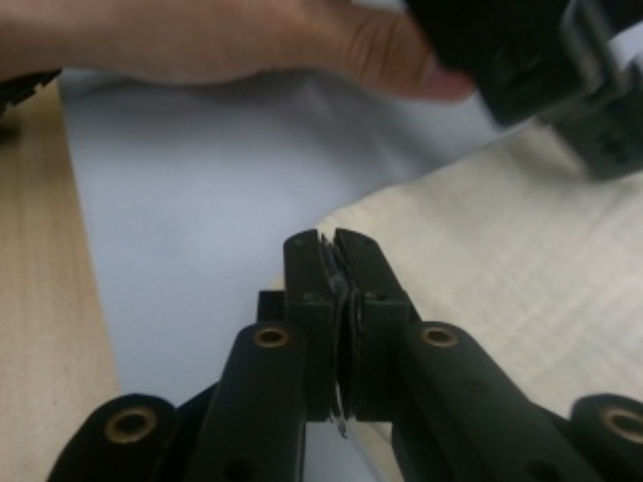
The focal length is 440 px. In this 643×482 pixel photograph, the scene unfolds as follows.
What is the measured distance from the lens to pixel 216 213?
0.156 meters

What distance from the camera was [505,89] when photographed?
0.347 feet

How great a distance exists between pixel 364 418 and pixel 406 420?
0.010 metres

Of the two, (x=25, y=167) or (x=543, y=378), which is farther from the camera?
(x=25, y=167)

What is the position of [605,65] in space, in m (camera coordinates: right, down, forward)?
(0.069, -0.043, 0.111)

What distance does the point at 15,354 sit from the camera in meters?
0.137

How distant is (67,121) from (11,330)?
0.290 feet

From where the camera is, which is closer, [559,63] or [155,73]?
[559,63]

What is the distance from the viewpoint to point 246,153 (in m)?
0.168

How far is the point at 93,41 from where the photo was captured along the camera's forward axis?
13.1 centimetres

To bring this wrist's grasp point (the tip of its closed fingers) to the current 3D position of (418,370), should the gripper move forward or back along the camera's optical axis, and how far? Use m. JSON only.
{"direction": "back", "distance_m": 0.047}

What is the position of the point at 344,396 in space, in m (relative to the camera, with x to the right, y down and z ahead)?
(0.004, 0.030, 0.085)

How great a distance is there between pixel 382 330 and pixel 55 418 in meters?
0.113

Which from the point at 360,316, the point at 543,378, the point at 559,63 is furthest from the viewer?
the point at 543,378

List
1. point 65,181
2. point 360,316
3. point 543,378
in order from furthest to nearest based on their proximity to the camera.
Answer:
1. point 65,181
2. point 543,378
3. point 360,316

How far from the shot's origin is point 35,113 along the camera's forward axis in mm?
182

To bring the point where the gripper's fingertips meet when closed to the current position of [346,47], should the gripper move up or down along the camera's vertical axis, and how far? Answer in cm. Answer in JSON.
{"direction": "up", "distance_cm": 6.2}

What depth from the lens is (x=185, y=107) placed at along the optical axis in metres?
0.179

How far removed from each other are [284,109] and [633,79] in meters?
0.113

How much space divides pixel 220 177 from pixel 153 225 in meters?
0.030

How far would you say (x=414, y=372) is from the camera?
0.067 meters

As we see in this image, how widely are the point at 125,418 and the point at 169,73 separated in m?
0.120

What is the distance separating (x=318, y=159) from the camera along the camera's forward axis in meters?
0.166

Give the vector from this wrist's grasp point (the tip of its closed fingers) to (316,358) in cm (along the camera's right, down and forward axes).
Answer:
(-0.1, 1.5, -3.5)

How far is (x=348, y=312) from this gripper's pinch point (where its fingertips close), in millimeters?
31

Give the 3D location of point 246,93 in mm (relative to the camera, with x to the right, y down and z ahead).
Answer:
(-32, -62, 182)
